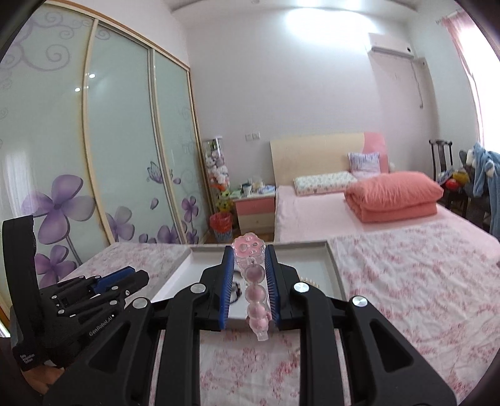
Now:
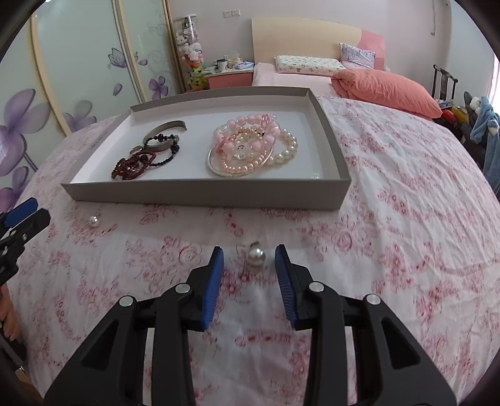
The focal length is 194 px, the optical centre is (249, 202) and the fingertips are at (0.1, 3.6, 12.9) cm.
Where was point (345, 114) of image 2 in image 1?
[353, 253]
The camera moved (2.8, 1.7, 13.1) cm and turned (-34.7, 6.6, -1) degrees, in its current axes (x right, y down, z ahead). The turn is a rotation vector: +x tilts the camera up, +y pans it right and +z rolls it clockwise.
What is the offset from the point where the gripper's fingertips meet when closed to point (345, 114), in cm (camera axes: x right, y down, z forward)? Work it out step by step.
Match in image 1: (353, 253)
Lens distortion: too large to triangulate
Depth ~ 25.3 cm
Right of the camera ~ 15.0 cm
Down from the camera ~ -13.9 cm
From the fingertips = (right, down, depth) - fingertips = (15.0, -13.9, 25.3) - (0.1, 3.6, 12.9) = (14.9, -17.5, 12.4) cm
Between the fingers? no
